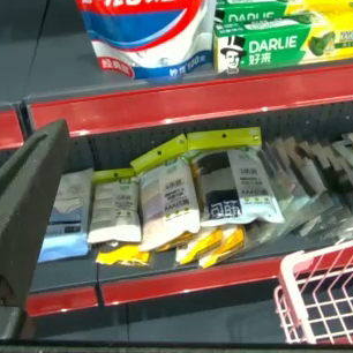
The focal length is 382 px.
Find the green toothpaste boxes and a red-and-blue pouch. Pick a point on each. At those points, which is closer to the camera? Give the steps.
Green toothpaste boxes: at (300, 35), depth: about 39.8 cm
Red-and-blue pouch: at (145, 1), depth: about 35.3 cm
Compare the depths: 35.3 < 39.8
Closer to the camera: red-and-blue pouch
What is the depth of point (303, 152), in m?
0.86
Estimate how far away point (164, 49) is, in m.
0.38
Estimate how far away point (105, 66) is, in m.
0.42
